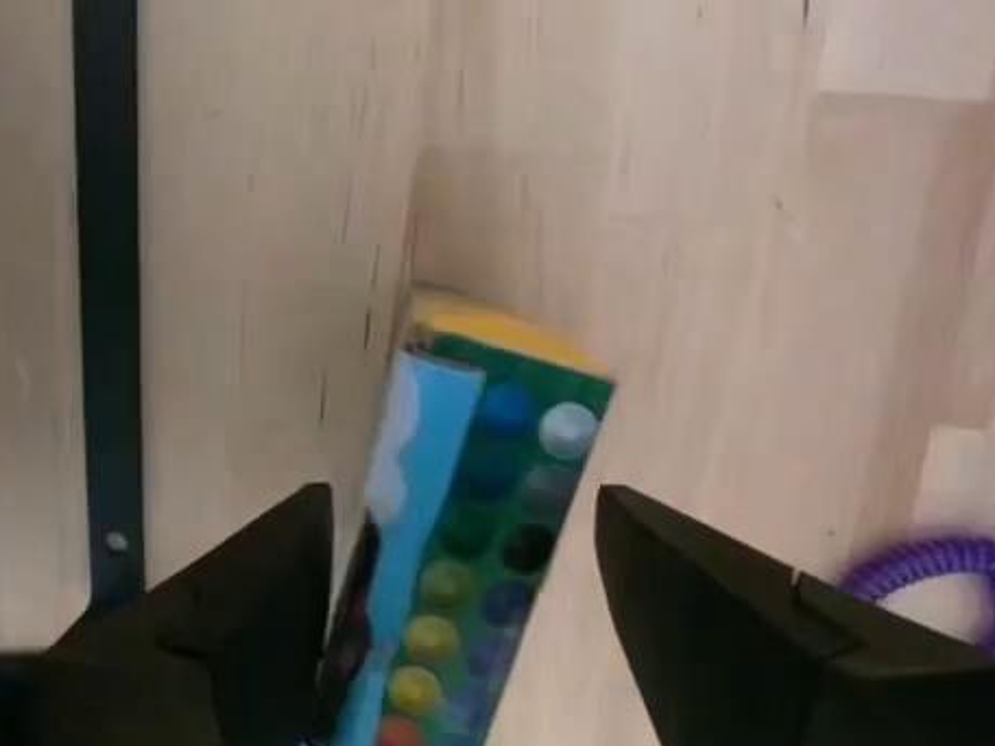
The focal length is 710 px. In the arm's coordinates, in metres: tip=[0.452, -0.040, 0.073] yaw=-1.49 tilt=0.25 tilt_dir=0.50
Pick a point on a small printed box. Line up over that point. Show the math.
Small printed box: pixel (498, 395)
Spot straight below the gripper: (470, 522)
Gap right in the image ≈ 0.003 m
Gap up in the image ≈ 0.023 m
Image right, in the arm's axes = (cos(yaw), sin(yaw)) = (cos(-1.49), sin(-1.49)) = (0.081, -0.997)
Image up, in the arm's axes = (-sin(yaw), cos(yaw)) = (0.997, 0.081)
Move = gap right * image right + gap up * image up = 0.003 * (0.081, -0.997) + 0.023 * (0.997, 0.081) = (0.023, -0.001) m
New position = tip + move = (0.452, -0.040) + (0.023, -0.001) = (0.475, -0.041) m
Length of the move = sqrt(0.023^2 + (-0.001)^2) = 0.023 m
Lined up to begin with (within 0.02 m)? 0.023 >= 0.02, so no
